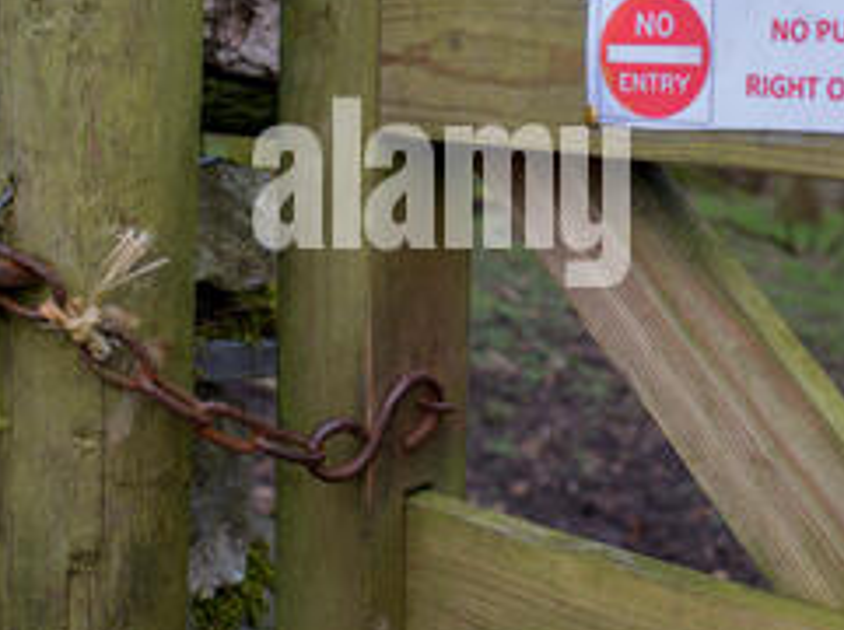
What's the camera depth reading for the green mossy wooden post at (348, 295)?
Roughly 0.838 meters
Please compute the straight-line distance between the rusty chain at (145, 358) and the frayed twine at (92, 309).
Roughly 0.030 meters
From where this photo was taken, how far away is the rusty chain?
Roughly 0.775 meters
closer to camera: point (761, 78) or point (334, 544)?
Point (761, 78)
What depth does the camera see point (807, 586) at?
Roughly 0.750 meters
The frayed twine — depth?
Roughly 0.778 meters
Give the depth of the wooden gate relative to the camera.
Roughly 0.769 meters
